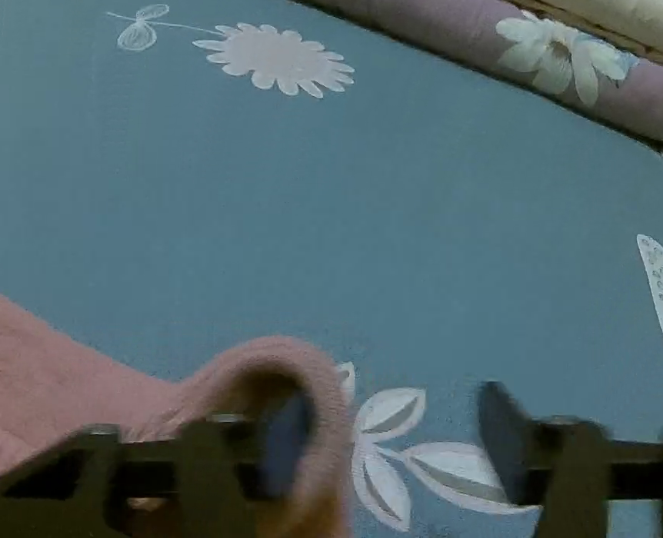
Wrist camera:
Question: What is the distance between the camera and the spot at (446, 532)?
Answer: 213 mm.

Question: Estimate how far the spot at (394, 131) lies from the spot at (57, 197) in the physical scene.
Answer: Best guess: 268 mm.

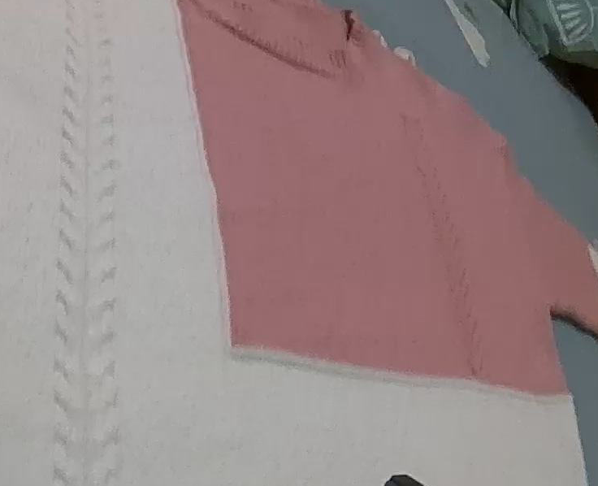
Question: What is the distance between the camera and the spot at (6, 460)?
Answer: 138 mm.

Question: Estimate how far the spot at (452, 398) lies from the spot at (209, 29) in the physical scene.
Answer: Best guess: 228 mm.

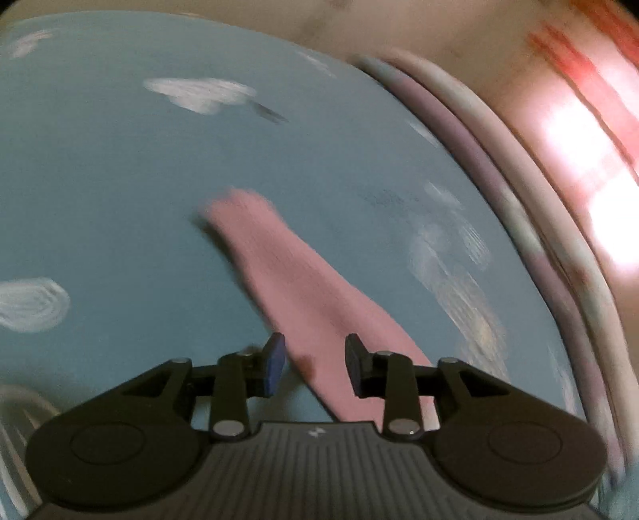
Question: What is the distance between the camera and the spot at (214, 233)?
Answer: 197 mm.

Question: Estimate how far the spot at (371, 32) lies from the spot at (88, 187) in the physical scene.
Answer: Best guess: 1614 mm.

